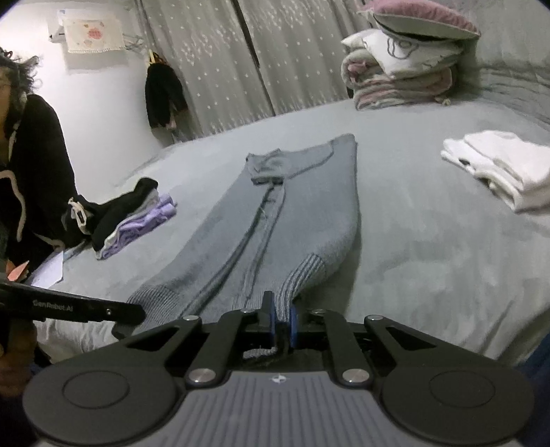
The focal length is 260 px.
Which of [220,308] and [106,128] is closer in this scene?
[220,308]

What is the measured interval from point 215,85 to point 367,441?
301.8 cm

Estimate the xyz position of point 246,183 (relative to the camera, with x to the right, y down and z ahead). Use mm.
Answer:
(-55, -77, 497)

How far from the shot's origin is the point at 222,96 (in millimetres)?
2591

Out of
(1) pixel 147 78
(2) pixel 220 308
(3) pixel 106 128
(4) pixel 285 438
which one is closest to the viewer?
(4) pixel 285 438

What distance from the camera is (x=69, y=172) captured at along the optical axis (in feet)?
1.98

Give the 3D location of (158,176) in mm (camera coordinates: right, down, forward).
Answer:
(-504, -208, 1047)

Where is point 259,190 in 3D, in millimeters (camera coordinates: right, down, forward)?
(-27, -56, 442)

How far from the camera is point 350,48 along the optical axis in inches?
46.89

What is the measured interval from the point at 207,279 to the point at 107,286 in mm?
210

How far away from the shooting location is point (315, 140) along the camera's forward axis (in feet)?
2.36

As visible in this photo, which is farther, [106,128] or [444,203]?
[106,128]

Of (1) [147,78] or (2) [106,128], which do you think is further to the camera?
(1) [147,78]

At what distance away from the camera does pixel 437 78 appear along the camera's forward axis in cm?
80.3

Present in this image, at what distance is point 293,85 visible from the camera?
7.914ft

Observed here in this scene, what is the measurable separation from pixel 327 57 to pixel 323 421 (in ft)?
9.15

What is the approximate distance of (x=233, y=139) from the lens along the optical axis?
4.039 ft

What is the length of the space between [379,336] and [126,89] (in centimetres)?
307.9

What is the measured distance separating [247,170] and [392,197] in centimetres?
36.1

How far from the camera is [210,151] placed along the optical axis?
3.777 ft

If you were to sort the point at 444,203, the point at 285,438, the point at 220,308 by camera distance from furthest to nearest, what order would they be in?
1. the point at 444,203
2. the point at 220,308
3. the point at 285,438

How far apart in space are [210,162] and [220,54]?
2171mm

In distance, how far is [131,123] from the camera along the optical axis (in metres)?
2.31
